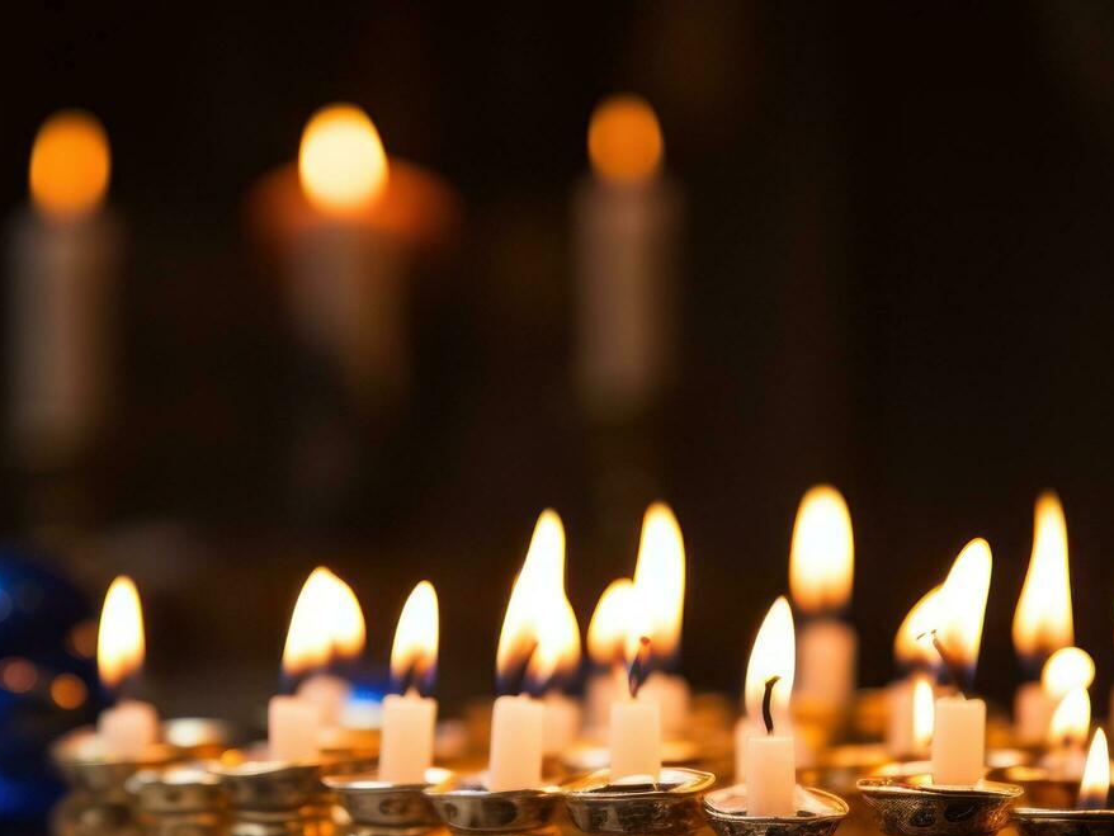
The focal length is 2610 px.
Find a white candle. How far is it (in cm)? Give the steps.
Position in the image: (624, 263)
Edges: (619, 418), (628, 97)
Span in pixels = sqrt((628 - 619)**2 + (418 - 97)**2) = 321 px
True span ~ 13.1 cm
Depth = focal length * true span / span in pixels = 2610 * 13.1 / 321 = 106.5 cm
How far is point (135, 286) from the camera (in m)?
1.368
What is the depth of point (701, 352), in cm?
117.8
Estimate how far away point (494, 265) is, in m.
1.303
